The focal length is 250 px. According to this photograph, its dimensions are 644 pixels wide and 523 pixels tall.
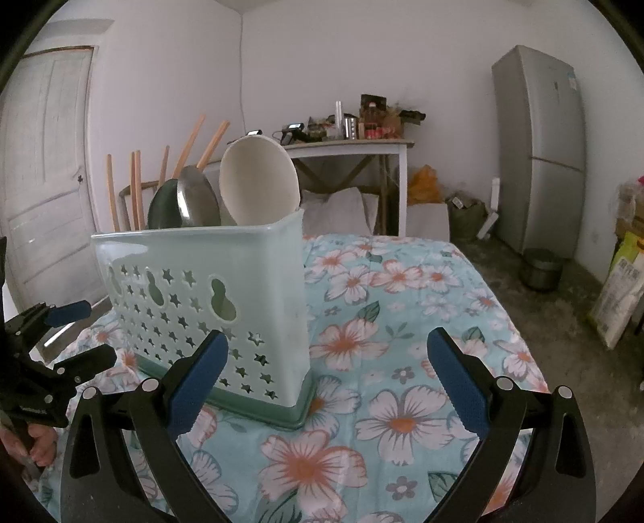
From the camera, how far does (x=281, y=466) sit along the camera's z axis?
0.374 feet

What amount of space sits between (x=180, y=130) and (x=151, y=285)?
83.17 inches

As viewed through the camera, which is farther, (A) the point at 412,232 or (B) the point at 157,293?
(A) the point at 412,232

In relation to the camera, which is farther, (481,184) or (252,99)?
(252,99)

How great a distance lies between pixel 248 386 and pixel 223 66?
282.6 cm

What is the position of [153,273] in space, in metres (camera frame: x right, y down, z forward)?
(-0.106, 0.006, 0.122)

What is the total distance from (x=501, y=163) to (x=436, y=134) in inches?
25.21

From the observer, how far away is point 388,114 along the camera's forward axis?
61.15 inches

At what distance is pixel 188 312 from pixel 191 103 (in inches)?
90.54

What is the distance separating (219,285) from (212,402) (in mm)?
109

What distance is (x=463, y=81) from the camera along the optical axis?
4.787 feet

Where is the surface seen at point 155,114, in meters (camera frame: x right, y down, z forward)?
(-1.318, -1.139, 1.277)

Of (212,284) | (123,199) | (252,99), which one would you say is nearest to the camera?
(212,284)

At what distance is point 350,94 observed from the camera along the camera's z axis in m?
1.810

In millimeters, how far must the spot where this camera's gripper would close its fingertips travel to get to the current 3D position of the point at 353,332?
106

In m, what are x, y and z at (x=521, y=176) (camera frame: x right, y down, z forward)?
(1.431, -0.651, 1.343)

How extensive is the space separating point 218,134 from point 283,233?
0.144 m

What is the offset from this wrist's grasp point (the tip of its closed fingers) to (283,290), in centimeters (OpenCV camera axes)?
(-2.3, -2.4, -1.0)

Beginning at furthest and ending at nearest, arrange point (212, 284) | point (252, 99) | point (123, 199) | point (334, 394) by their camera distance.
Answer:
point (252, 99)
point (123, 199)
point (334, 394)
point (212, 284)

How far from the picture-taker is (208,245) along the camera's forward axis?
0.341 ft

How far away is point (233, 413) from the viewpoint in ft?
0.486

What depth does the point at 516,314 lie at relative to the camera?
957 mm

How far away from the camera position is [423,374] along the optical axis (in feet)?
0.564

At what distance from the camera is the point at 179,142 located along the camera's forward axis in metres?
1.573

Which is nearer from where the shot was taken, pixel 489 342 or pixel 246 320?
pixel 246 320

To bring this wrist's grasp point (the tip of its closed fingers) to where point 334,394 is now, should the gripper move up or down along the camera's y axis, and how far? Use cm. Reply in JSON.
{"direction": "down", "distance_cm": 6.3}

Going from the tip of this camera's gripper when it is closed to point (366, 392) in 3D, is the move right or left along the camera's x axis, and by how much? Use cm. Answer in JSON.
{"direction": "right", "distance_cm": 2.7}
